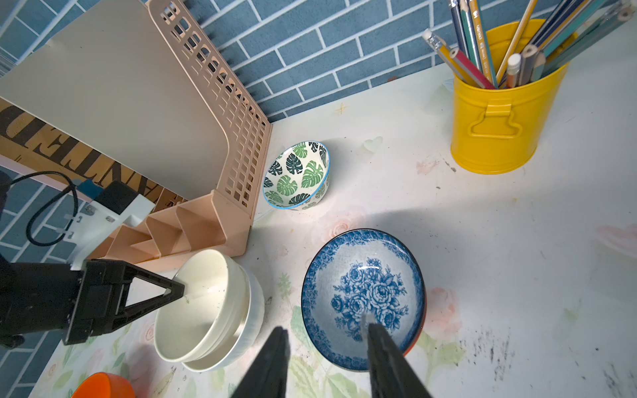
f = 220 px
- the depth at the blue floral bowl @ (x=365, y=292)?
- around 25.1 cm
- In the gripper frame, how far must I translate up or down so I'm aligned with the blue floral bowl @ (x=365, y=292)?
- down: 10.5 cm
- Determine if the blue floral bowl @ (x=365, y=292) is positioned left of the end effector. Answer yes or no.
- no
